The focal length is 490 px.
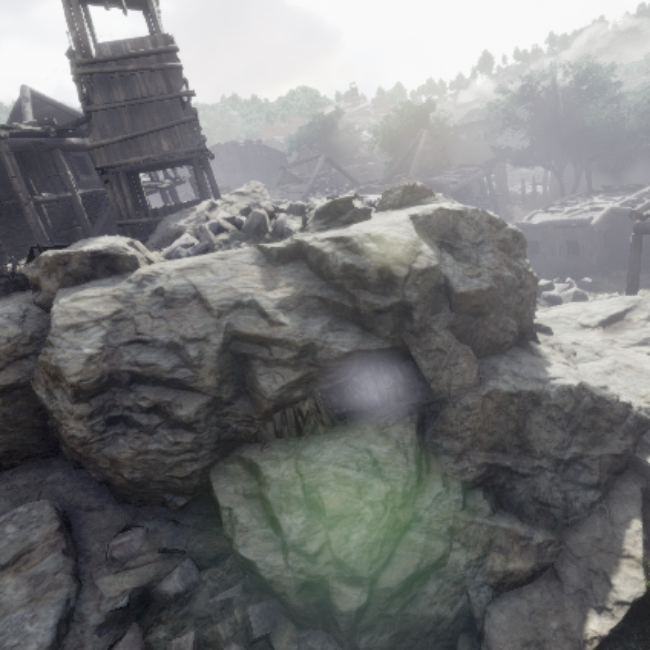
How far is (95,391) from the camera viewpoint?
9.52 m

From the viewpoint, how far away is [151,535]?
387 inches

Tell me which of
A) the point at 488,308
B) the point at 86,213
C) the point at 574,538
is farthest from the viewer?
the point at 86,213

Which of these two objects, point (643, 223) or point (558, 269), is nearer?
point (643, 223)

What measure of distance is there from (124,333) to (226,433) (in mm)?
2711

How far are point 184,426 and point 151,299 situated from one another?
8.69ft

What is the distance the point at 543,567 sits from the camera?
322 inches

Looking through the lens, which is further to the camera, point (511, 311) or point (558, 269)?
point (558, 269)

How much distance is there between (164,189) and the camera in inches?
1178

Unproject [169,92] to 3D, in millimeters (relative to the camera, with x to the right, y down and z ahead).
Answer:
(-5379, -8237, 17777)

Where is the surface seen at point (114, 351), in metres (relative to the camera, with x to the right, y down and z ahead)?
(-3.86, 0.47, 9.76)

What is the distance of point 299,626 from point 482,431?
453cm

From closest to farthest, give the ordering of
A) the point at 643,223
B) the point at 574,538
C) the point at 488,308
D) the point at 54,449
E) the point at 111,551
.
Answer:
the point at 574,538 → the point at 111,551 → the point at 488,308 → the point at 54,449 → the point at 643,223

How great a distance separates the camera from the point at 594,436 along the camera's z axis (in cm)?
953

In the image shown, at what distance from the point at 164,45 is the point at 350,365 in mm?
14445

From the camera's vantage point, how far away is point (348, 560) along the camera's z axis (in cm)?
757

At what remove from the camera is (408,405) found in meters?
9.85

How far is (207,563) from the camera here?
945 cm

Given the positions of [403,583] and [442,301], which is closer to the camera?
[403,583]

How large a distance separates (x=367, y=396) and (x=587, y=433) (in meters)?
4.58

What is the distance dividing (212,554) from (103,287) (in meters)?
5.69

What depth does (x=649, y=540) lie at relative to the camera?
826 cm

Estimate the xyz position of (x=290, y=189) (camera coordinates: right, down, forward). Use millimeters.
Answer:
(-2610, -11147, 40223)
